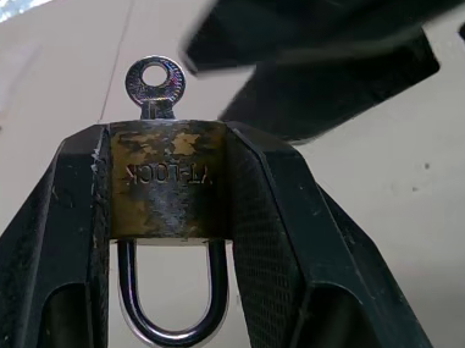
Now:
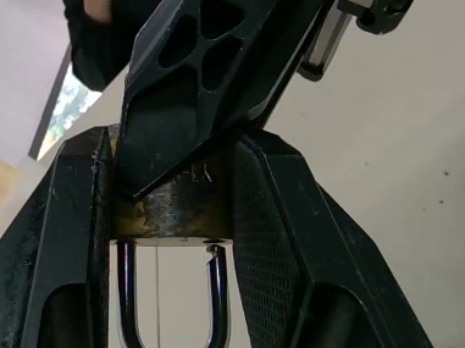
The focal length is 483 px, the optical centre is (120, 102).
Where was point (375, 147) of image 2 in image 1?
[361, 120]
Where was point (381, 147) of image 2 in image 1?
[368, 122]
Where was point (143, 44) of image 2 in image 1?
moved
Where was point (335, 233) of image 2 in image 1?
on the gripper
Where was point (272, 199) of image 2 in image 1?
on the gripper
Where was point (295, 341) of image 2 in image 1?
on the gripper
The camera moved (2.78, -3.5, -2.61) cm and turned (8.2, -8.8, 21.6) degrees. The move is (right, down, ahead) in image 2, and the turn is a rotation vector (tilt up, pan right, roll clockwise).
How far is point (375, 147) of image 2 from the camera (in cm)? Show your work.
Match in image 1: (361, 120)
Lens distortion: small
Without the rotation = (361, 120) rotated by (-8.2, 8.8, -21.6) degrees = (463, 79)
Disparity in x = 463 - 375 = 88 px
Pixels from centre = 463 - 120 = 343 px
Depth = (focal length * move right - pixels from centre * move ahead) / disparity = (483 * 2.78 - 343 * (-2.61)) / 88 = (1342.74 - (-895.23)) / 88 = 2237.97 / 88 = 25.4 cm
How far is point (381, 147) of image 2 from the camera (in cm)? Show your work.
Match in image 1: (368, 122)
Lens distortion: small
Without the rotation = (368, 122) rotated by (-8.2, 8.8, -21.6) degrees = (472, 78)
Disparity in x = 472 - 381 = 91 px
Pixels from centre = 472 - 120 = 352 px
Depth = (focal length * move right - pixels from centre * move ahead) / disparity = (483 * 2.78 - 352 * (-2.61)) / 91 = (1342.74 - (-918.72)) / 91 = 2261.46 / 91 = 24.9 cm
